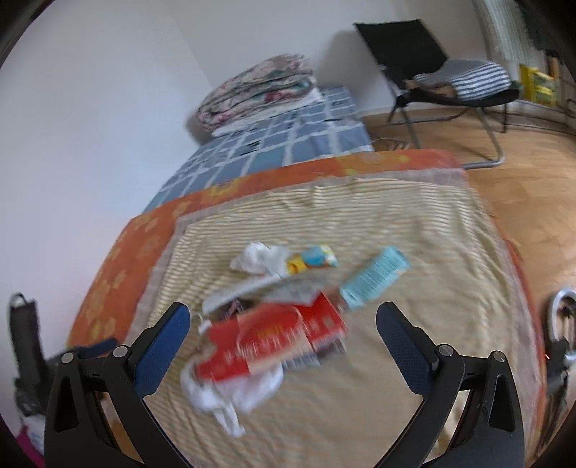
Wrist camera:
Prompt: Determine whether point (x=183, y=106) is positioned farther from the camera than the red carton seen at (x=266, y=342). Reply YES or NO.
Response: YES

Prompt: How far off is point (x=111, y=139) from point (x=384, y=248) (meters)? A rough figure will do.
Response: 1.13

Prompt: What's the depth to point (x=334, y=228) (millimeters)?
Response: 331

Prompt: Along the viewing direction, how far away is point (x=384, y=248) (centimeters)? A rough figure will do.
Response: 28

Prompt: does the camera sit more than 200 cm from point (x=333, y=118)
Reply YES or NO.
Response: NO

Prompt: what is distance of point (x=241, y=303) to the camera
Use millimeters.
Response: 279

